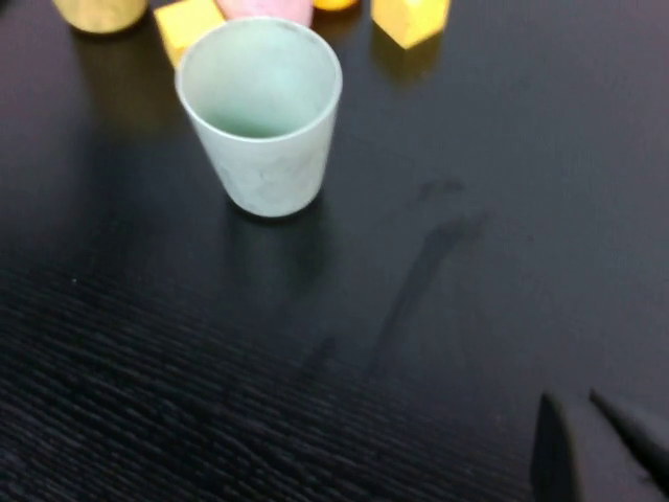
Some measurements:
Give me the range from the camera to the green cup at (261, 109). Use a full sentence.

The green cup at (261, 109) is at a depth of 369 mm.

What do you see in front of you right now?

I see a dark, smudged surface with a pale green, open-topped cup on it, yellow blocks and other yellow, pink and orange objects partly visible along the top edge, and part of what looks like my gripper at the lower right.

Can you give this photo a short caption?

A pale cup stands on a dark tabletop in front of some colorful objects.

What's the camera's distance to point (627, 189)? Use a full sentence.

The estimated depth of point (627, 189) from the camera is 388 mm.

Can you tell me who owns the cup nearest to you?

No, I can't tell who owns it from what I see.

